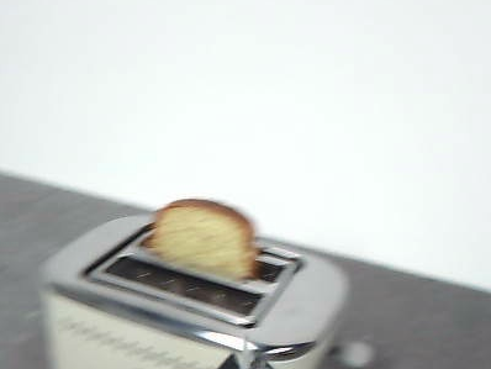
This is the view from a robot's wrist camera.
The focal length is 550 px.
### If the bread is your reference, is the toaster up or down in this image?
Options: down | up
down

### Does the bread come in wider than 0.03 m?
Options: Yes | No
Yes

### To place the toaster at the horizontal centre of the image, should we move it left or right?
Options: left | right
right

